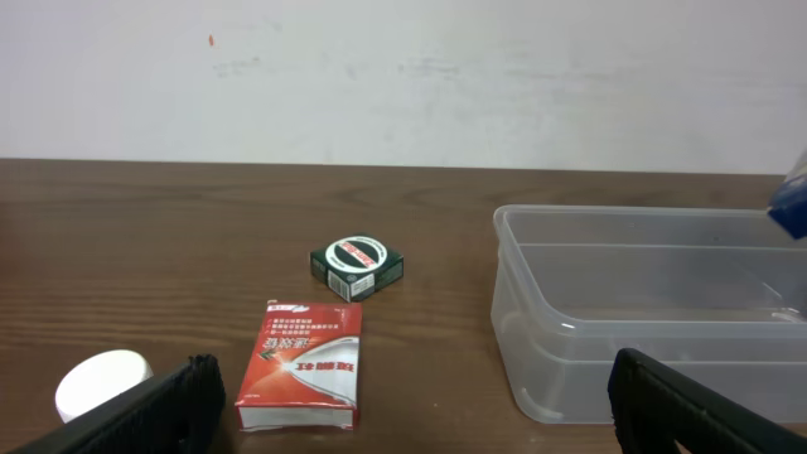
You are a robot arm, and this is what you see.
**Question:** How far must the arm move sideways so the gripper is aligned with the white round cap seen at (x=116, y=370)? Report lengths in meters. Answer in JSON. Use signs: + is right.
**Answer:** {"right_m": -0.117}

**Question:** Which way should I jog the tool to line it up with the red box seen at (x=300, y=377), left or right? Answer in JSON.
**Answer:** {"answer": "left"}

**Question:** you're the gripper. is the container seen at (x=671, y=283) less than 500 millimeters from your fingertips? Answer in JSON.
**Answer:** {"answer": true}

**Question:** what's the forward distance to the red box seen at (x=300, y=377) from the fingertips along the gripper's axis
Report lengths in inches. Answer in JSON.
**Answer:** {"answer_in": 4.6}

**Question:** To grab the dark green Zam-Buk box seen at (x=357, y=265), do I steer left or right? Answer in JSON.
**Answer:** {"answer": "left"}

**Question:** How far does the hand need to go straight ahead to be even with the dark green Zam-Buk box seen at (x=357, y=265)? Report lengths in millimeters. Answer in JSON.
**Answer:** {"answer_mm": 240}

